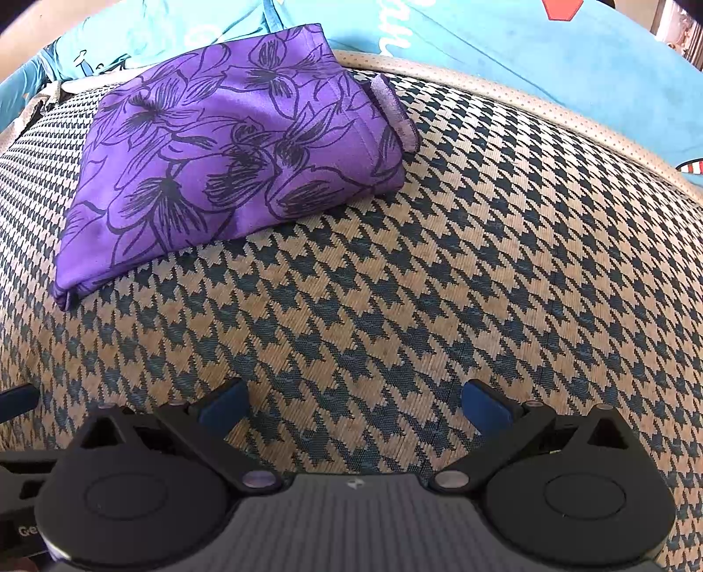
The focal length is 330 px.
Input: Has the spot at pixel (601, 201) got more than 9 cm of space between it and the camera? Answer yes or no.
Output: Yes.
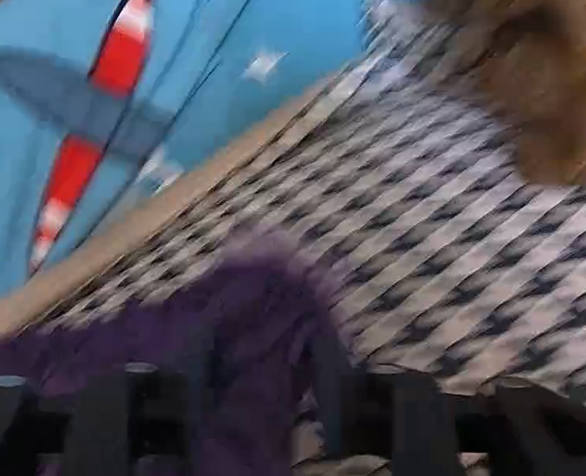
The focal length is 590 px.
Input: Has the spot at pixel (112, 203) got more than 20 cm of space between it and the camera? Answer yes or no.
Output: Yes.
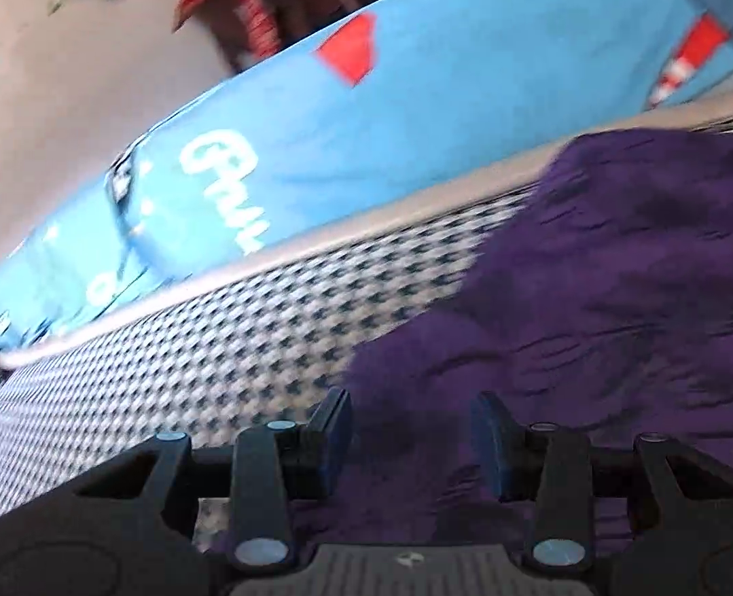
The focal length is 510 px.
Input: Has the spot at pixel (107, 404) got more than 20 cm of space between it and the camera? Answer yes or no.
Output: Yes.
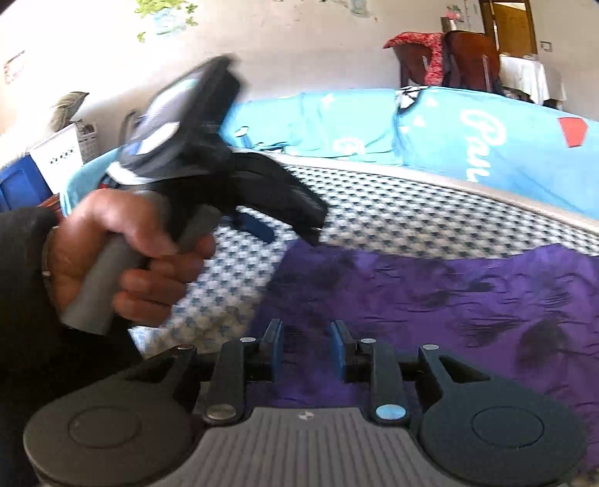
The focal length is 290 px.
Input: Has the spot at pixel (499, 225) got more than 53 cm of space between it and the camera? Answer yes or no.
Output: No.
